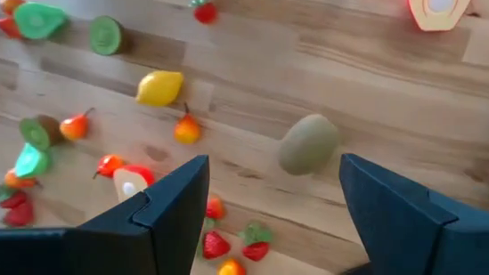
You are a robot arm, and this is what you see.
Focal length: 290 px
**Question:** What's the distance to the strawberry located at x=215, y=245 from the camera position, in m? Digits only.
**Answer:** 0.343

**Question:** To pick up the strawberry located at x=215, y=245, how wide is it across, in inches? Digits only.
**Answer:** 1.3

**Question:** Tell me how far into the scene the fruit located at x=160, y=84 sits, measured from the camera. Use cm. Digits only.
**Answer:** 34.3

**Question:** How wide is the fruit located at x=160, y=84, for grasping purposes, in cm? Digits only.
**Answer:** 4.6

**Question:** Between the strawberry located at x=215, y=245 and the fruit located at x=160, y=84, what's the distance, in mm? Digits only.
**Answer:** 204

